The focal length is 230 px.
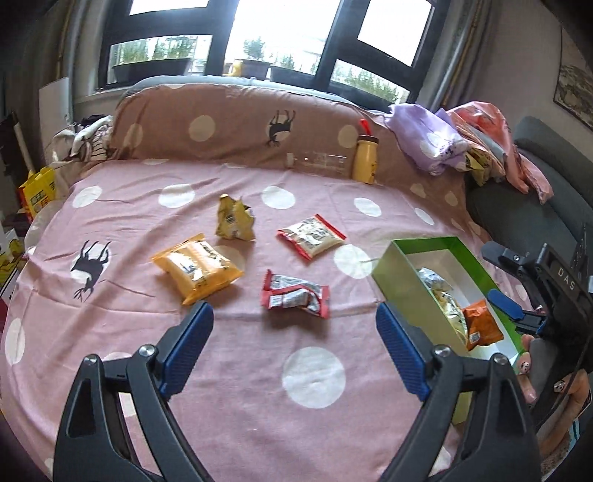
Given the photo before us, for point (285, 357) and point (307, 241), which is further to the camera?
point (307, 241)

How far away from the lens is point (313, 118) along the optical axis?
54.1 cm

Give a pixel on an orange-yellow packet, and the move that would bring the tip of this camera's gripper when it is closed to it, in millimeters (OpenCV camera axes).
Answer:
(196, 273), offset (-111, -1, 103)

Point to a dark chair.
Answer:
[530,208]

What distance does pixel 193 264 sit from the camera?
24.0 cm

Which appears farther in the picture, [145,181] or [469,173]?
[469,173]

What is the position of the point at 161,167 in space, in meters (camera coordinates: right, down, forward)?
(-0.294, -0.163, 0.411)

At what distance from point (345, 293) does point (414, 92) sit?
150.9 centimetres

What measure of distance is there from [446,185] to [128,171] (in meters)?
0.996

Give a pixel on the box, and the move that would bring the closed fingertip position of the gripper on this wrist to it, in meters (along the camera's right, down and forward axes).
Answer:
(411,293), offset (0.146, 0.029, 0.128)

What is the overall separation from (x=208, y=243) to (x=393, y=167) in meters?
0.577

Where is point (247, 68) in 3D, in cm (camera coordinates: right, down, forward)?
(-26.8, -92.8, 92.6)

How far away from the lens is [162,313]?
21.2 cm

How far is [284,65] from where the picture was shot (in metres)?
0.964

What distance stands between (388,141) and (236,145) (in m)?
0.438

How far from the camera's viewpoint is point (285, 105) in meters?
0.509

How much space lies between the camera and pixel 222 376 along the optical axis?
7.21 inches

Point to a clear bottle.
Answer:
(321, 161)

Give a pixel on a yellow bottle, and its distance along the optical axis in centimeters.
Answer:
[365,159], 58.1 centimeters

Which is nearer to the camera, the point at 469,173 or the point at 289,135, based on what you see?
the point at 289,135

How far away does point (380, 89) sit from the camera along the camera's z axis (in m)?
1.135

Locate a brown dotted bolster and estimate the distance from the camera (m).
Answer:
(230, 126), 0.496 m

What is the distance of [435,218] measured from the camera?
0.575 metres
